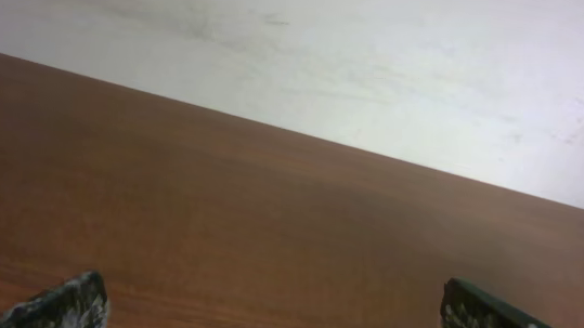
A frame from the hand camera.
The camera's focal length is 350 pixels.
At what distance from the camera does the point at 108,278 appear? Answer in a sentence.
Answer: The z-distance from the camera to the point at 108,278 is 27.8cm.
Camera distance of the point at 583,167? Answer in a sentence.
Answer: The z-distance from the camera to the point at 583,167 is 64.6cm.
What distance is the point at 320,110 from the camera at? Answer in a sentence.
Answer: The camera is separated from the point at 320,110 by 61.8cm.
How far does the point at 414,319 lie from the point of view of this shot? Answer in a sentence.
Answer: The point at 414,319 sits 33.0cm from the camera.
